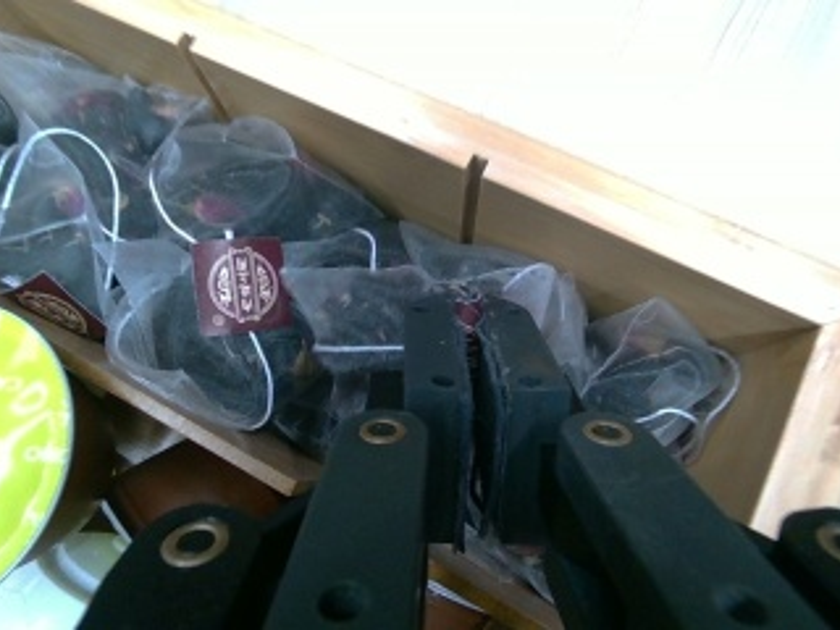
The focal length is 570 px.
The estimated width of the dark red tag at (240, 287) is 0.7 in.
